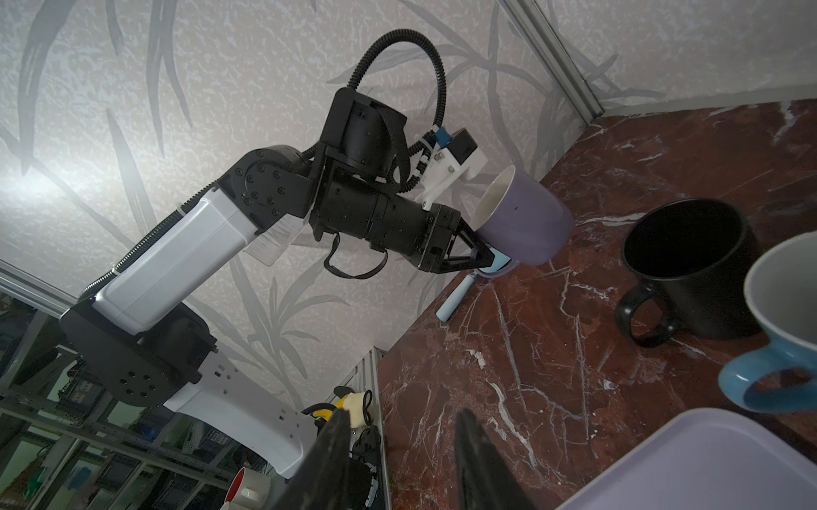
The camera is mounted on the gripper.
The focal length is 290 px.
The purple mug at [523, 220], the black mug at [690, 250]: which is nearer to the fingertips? The purple mug
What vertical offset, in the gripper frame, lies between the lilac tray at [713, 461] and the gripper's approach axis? Down by 5.7 inches
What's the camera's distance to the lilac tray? 8.8 inches
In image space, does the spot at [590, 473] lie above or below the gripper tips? Below
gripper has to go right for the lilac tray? Yes
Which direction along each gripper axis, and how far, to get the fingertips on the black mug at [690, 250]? Right by 11.7 inches / down by 1.4 inches / forward by 7.6 inches
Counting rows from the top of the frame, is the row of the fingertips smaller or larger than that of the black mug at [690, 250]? Larger
